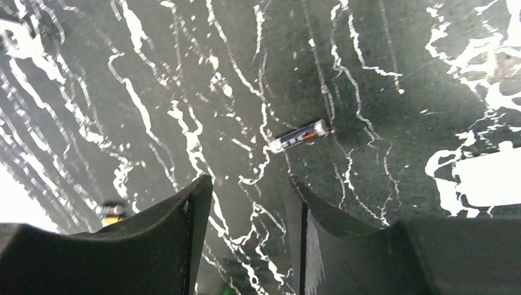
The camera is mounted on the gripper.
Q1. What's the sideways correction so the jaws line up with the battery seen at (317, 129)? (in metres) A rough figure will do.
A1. Right 0.05 metres

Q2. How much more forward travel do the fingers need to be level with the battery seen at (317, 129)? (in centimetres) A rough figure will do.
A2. Approximately 4 centimetres

